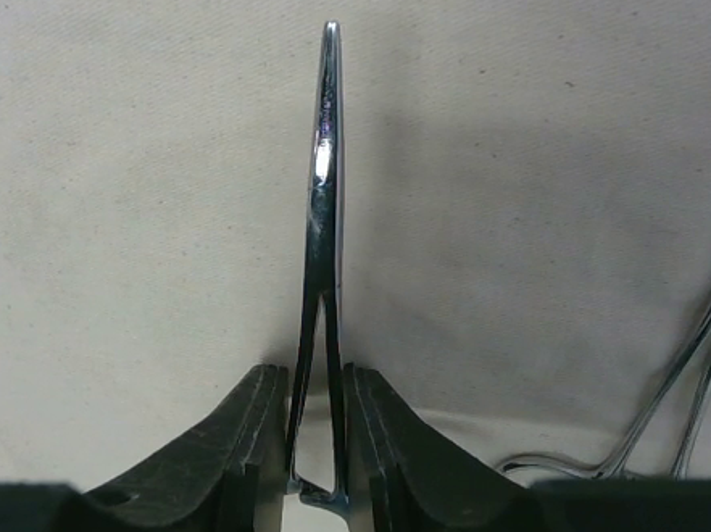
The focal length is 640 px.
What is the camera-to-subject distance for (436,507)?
0.067 m

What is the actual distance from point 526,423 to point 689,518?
0.380 ft

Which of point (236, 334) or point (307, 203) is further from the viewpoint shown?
point (236, 334)

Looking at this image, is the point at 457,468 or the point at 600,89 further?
the point at 600,89

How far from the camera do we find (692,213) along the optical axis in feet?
0.373

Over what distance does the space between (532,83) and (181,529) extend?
8.9 centimetres

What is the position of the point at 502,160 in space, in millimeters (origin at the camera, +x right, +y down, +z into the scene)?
(26, -19, 115)

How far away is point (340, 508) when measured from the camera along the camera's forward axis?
0.537 feet

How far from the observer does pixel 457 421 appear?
0.483ft

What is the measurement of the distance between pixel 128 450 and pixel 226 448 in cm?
9.9

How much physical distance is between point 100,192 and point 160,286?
2.4 cm

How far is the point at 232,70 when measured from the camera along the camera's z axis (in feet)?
0.374

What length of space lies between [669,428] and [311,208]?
90 mm

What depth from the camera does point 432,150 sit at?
116 millimetres

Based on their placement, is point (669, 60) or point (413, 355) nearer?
point (669, 60)

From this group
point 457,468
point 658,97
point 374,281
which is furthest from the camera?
point 374,281

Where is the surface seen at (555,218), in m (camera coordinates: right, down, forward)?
(0.036, -0.009, 0.118)

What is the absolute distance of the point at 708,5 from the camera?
9.7 cm

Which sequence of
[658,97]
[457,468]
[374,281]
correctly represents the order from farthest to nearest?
[374,281], [658,97], [457,468]

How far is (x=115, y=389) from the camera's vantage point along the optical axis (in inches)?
6.36

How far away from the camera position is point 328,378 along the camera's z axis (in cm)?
14.5

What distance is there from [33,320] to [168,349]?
1.43 inches

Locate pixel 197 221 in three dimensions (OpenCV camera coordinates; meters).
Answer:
(-0.033, -0.009, 0.132)
